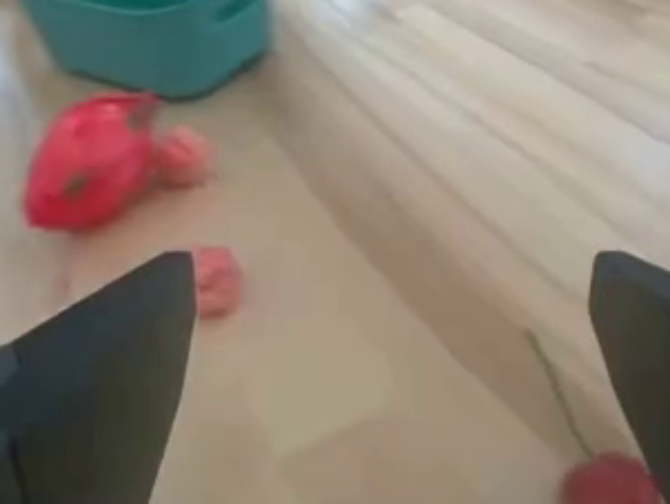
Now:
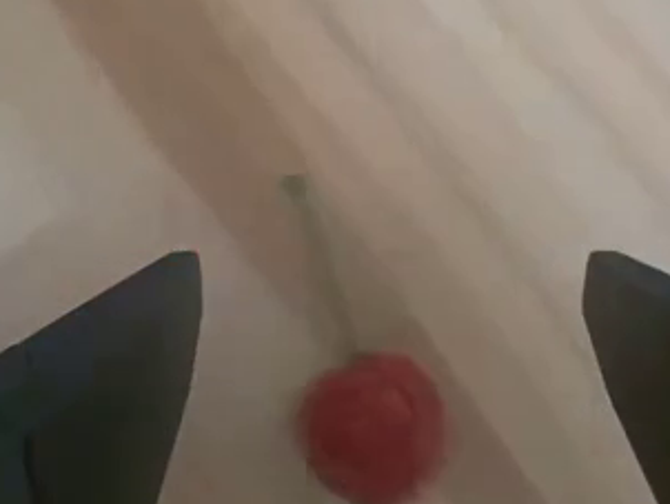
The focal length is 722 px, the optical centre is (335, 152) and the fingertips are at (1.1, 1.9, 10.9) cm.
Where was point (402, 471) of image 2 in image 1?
out of view
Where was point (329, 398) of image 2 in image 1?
[578, 482]
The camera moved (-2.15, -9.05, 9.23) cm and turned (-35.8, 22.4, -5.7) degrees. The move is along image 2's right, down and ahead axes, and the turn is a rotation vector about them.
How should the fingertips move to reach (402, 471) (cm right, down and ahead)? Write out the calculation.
In image 1: out of view, so can't triangulate
Estimated depth ~ 13.0 cm
Right of the camera = (x - centre x) * depth / focal length = (402 - 335) * 13.0 / 722 = 1.2 cm
Down from the camera = (y - centre y) * depth / focal length = (471 - 152) * 13.0 / 722 = 5.7 cm
Offset = (right, down, depth) - fingertips = (1.2, 5.7, 13.0) - (1.1, 1.9, 10.9) = (0.1, 3.8, 2.1) cm
Is that point where the fingertips would close? no
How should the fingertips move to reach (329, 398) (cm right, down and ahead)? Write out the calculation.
In image 1: (578, 482)
Lens distortion: small
Corrected for the turn = (578, 482) rotated by (35.8, -22.4, 5.7) degrees = (264, 6)
Parallax in y = 6 - 398 = -392 px
Pixels from centre = 6 - 152 = -146 px
Depth = (focal length * move down - pixels from centre * move ahead) / parallax = (722 * (-9.05) - (-146) * 9.23) / (-392) = (-6534.1 - (-1347.58)) / (-392) = -5186.52 / (-392) = 13.2 cm
Right of the camera = (x - centre x) * depth / focal length = (329 - 335) * 13.2 / 722 = -0.1 cm
Down from the camera = (y - centre y) * depth / focal length = (398 - 152) * 13.2 / 722 = 4.5 cm
Offset = (right, down, depth) - fingertips = (-0.1, 4.5, 13.2) - (1.1, 1.9, 10.9) = (-1.2, 2.6, 2.3) cm
Is that point where the fingertips would close? no
